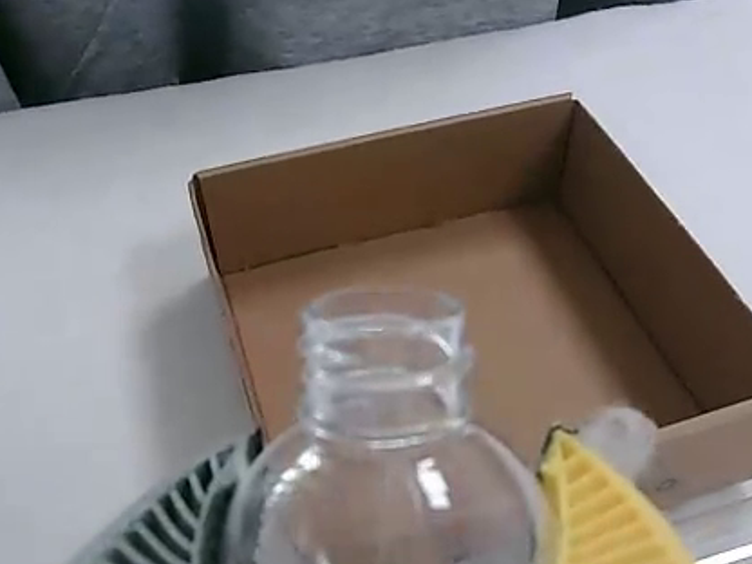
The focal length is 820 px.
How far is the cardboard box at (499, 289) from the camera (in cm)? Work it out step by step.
Real span ≈ 14.0 cm
Endpoints: (463, 116), (534, 449)
Apparent span = sqrt((534 - 463)^2 + (449 - 116)^2) = 340 px
Distance from the camera = focal length * real span / apparent span = 820 * 14.0 / 340 = 33.8 cm
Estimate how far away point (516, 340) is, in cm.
34.6
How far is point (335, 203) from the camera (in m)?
0.360
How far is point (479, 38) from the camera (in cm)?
46.9
